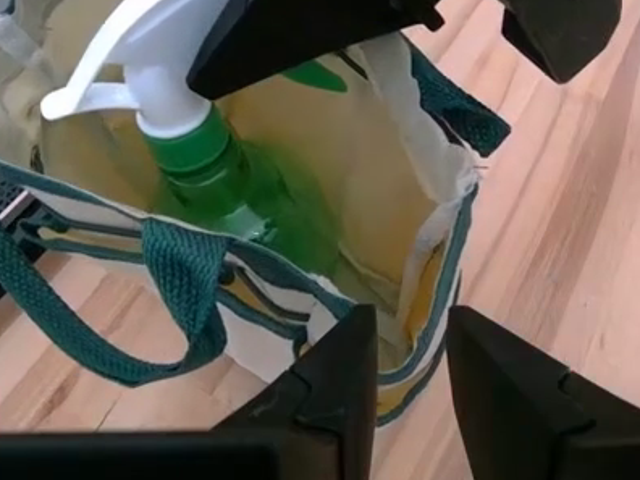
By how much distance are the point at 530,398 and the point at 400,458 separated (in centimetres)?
20.5

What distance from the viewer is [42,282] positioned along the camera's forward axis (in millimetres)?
197

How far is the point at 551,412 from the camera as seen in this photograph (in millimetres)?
60

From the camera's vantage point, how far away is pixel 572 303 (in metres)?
0.28

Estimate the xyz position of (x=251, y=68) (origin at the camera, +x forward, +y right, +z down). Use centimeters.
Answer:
(16.8, -2.1, -5.4)

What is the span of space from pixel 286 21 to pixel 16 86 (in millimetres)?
110

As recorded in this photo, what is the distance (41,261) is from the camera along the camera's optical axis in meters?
0.31

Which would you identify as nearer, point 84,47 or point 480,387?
point 480,387

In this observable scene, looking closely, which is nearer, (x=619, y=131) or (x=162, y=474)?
(x=162, y=474)

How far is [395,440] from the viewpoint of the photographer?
0.25 metres

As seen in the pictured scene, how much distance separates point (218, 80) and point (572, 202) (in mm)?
237

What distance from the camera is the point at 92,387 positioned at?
27.6cm

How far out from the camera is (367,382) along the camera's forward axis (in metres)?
0.08

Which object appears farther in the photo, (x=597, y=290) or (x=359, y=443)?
(x=597, y=290)

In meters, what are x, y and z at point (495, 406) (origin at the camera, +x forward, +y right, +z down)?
(0.075, 0.026, 0.025)

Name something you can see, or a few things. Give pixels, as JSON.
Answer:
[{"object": "green spray bottle", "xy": [227, 189]}]

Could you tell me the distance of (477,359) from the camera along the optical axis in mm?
82

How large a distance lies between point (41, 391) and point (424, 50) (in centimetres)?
31.9
